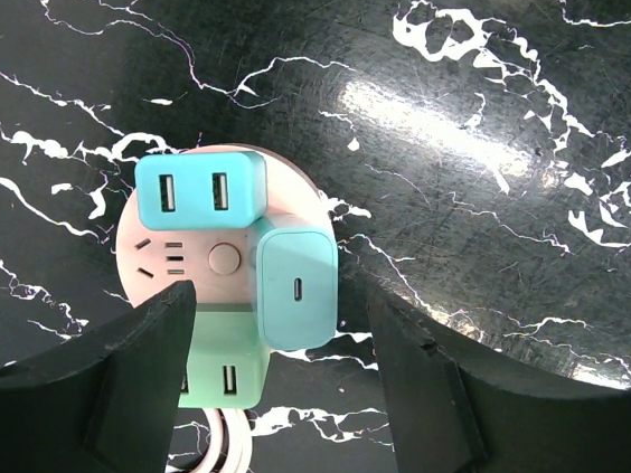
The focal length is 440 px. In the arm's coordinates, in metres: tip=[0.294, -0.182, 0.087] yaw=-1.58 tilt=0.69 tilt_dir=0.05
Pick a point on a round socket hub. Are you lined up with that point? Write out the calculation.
Round socket hub: pixel (222, 259)
Spot straight below the gripper: (282, 297)
Gap right in the picture ≈ -0.030 m
Gap up in the picture ≈ 0.003 m
Picture right, in the arm's axes = (cos(yaw), sin(yaw)) = (cos(-1.58), sin(-1.58)) = (-0.009, -1.000)
Picture up, in the arm's axes = (-sin(yaw), cos(yaw)) = (1.000, -0.009)
Move = gap right × picture right + gap up × picture up = -0.030 × (-0.009, -1.000) + 0.003 × (1.000, -0.009) = (0.003, 0.030) m
New position = tip + move = (0.294, -0.182) + (0.003, 0.030) = (0.297, -0.152) m
Distance to move = √(0.003² + 0.030²) = 0.030 m
Lined up (within 0.02 m)? 0.030 ≥ 0.02, so no
